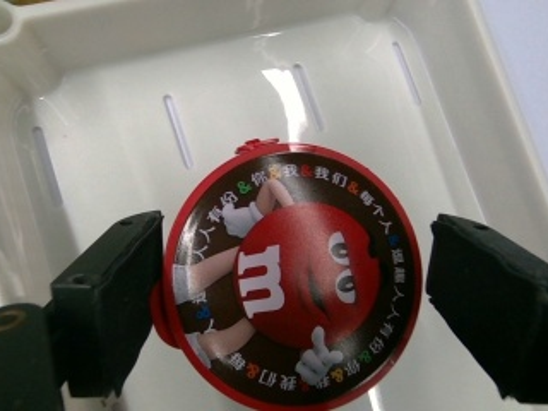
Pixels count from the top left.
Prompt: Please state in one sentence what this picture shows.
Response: The picture shows a round red container with a cartoon candy character on its lid, resting in a white plastic tray between two black gripper fingers.

Prompt: How far from the camera would you say the candy tin at [291, 283] is?
Response: 8.7 cm.

Prompt: Which lies at a shorter distance from the camera: point [144, 151] or point [242, 259]?
Response: Point [242, 259].

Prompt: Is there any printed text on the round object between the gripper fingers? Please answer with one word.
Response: Yes

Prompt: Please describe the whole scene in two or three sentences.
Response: A white plastic tray with narrow slots in its base fills most of the view. A round red container lies in it, its dark lid decorated with a red cartoon candy character and a ring of Chinese characters and colourful ampersands. Black gripper fingers are visible on either side of the container.

